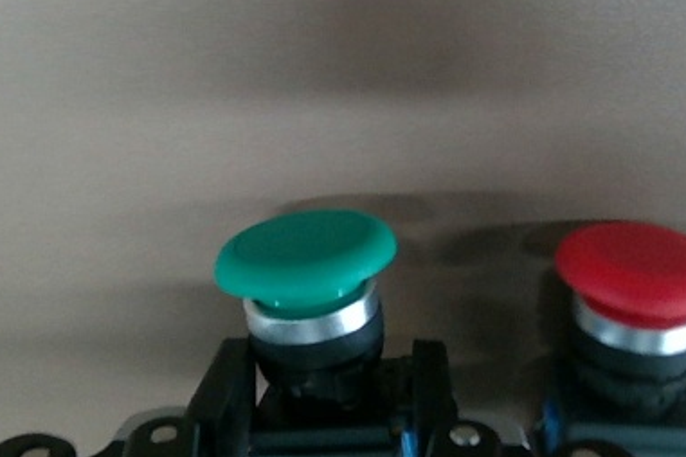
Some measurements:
- will need to grip the green button at <303, 261>, how wide is it
- about 1.4 inches
- What's the depth to the red-capped button at <643, 276>?
- about 6.0 inches
- distance from the red-capped button at <643, 276> to the green button at <303, 261>?
- about 2.9 inches
- Say the depth of the green button at <303, 261>.
- about 5.7 inches
